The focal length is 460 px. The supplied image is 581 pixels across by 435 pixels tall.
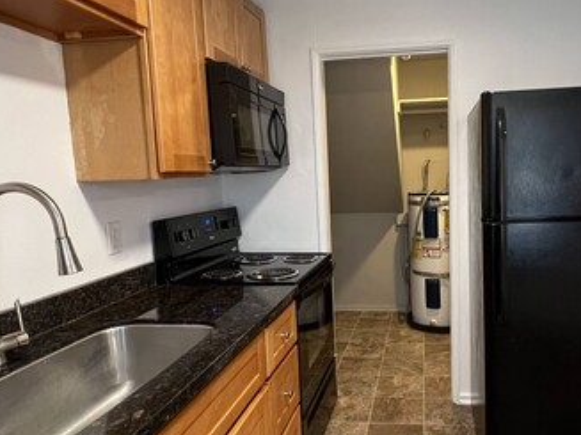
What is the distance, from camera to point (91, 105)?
5.59 ft

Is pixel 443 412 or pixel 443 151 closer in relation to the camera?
pixel 443 412

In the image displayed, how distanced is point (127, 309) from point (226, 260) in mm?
878

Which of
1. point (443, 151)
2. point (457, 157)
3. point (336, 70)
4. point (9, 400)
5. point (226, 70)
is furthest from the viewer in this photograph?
point (443, 151)

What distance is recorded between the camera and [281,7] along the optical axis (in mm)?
2634

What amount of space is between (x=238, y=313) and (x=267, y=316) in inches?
3.9

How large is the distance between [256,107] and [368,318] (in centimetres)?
258

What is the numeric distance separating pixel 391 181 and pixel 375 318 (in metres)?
1.26

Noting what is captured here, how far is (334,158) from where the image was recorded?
13.1ft

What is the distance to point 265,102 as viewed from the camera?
234cm

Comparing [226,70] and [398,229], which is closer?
[226,70]

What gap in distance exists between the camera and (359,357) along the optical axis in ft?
10.9

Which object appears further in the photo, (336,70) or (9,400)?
(336,70)

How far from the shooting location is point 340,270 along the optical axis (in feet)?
14.6

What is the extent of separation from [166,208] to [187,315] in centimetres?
76

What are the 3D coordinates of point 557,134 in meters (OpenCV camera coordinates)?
(0.99, -0.31, 1.56)

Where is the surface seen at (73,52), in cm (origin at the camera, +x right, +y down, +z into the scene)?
(-68, -54, 170)

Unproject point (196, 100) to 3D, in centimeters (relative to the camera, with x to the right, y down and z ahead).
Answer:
(-33, -45, 189)

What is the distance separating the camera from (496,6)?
2.28 m

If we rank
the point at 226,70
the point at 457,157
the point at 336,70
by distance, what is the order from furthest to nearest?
1. the point at 336,70
2. the point at 457,157
3. the point at 226,70

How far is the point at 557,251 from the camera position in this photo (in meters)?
1.59

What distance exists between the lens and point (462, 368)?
251 cm

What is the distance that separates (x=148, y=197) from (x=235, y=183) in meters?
0.76
